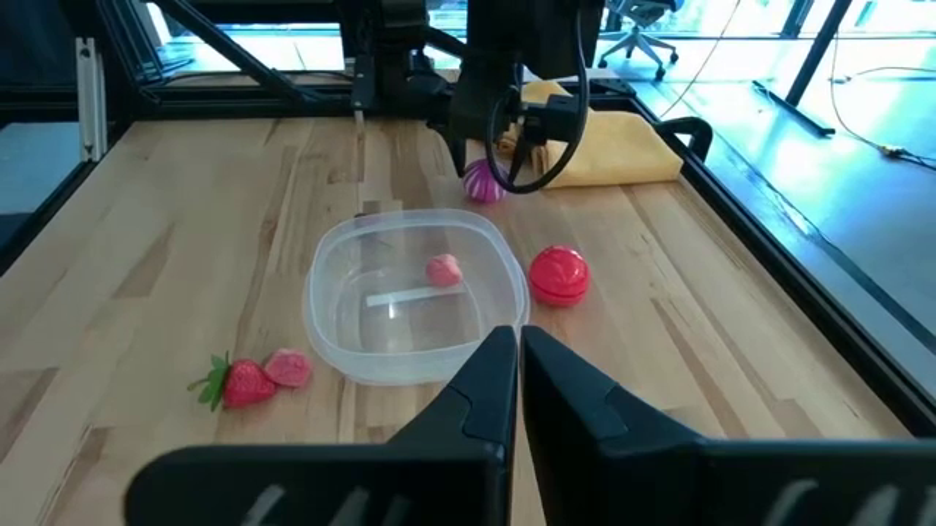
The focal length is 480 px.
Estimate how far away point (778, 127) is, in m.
2.99
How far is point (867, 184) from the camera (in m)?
2.51
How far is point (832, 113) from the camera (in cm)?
309.1
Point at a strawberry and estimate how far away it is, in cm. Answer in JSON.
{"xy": [239, 385], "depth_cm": 33.3}
